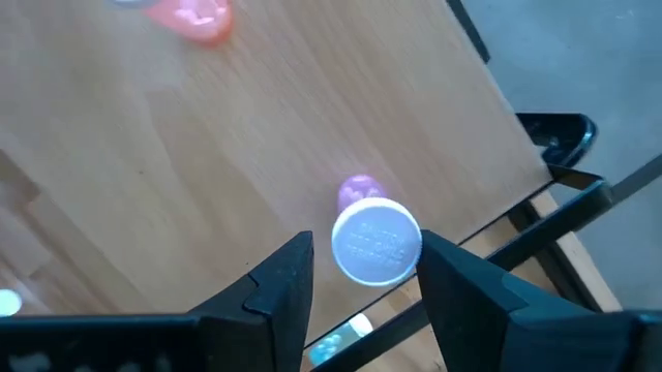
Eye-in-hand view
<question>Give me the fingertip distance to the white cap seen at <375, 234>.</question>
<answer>0.015 meters</answer>
